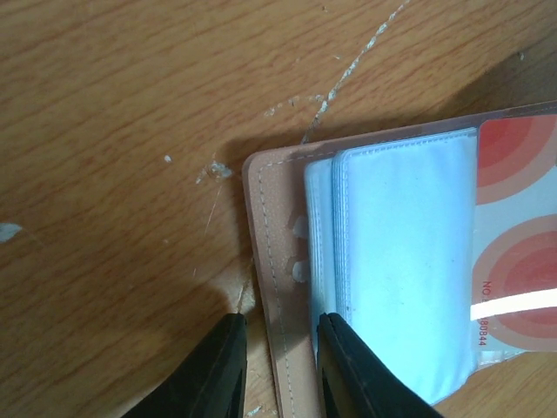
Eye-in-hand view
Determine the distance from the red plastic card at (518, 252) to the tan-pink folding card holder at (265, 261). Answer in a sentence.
The direct distance between the red plastic card at (518, 252) and the tan-pink folding card holder at (265, 261) works out to 8.8 centimetres.

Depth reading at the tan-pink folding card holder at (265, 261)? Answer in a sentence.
The tan-pink folding card holder at (265, 261) is at a depth of 9.5 centimetres.

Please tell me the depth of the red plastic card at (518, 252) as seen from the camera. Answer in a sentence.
The picture puts the red plastic card at (518, 252) at a depth of 11.6 centimetres.

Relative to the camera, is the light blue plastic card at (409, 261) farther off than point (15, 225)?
yes

